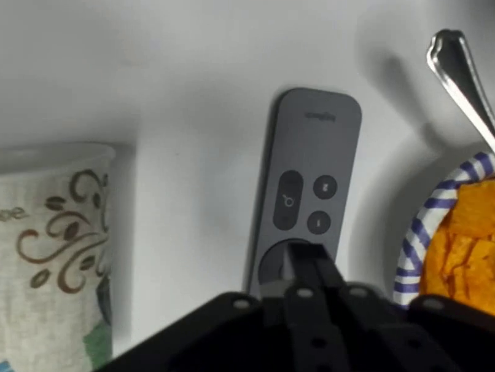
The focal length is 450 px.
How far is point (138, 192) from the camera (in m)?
0.242
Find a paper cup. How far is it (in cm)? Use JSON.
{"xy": [29, 264], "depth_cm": 17.0}
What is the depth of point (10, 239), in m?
0.164
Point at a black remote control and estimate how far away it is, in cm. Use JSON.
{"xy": [317, 141], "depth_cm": 23.9}
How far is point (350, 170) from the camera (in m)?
0.244
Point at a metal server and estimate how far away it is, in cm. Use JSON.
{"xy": [486, 117], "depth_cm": 21.1}
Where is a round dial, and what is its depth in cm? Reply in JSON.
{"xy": [269, 264], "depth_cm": 24.8}
